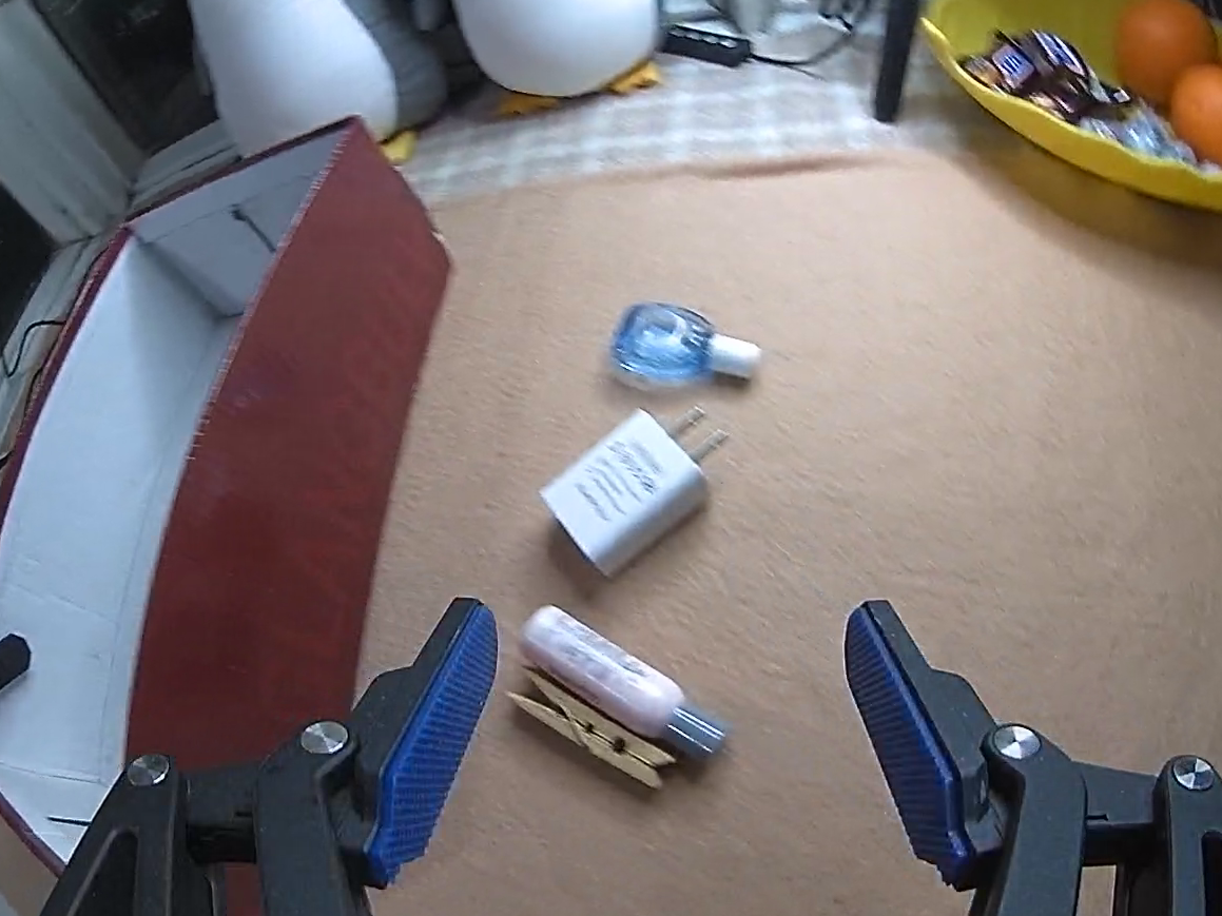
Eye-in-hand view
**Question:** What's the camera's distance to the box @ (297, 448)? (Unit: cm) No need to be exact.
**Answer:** 20cm

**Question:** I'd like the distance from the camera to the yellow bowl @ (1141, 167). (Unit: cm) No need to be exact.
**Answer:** 21cm

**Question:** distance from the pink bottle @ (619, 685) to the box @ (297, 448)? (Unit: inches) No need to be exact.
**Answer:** 5in

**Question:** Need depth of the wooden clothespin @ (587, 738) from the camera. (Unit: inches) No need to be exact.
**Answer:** 7in

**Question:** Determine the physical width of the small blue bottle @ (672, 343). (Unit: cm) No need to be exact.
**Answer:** 3cm

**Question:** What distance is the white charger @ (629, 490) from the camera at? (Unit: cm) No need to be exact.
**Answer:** 21cm

